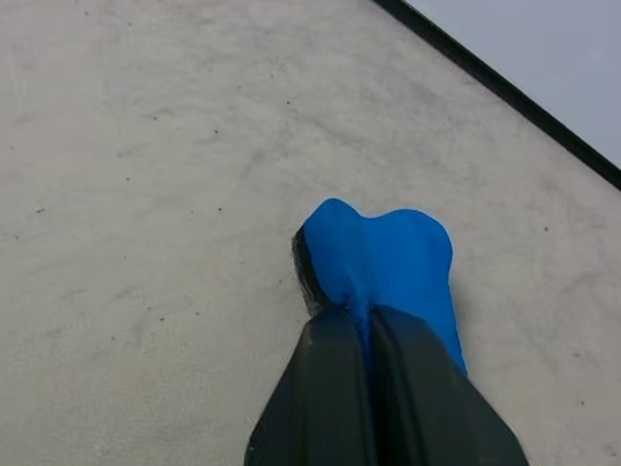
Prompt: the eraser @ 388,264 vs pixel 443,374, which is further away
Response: eraser @ 388,264

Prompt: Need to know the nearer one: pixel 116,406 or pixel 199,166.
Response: pixel 116,406

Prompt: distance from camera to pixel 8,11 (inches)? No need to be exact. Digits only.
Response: 6

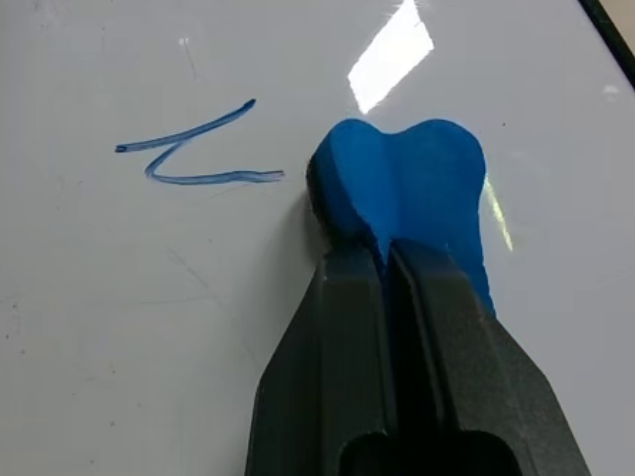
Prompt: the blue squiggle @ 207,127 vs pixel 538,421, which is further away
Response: blue squiggle @ 207,127

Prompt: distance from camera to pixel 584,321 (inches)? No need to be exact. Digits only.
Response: 5

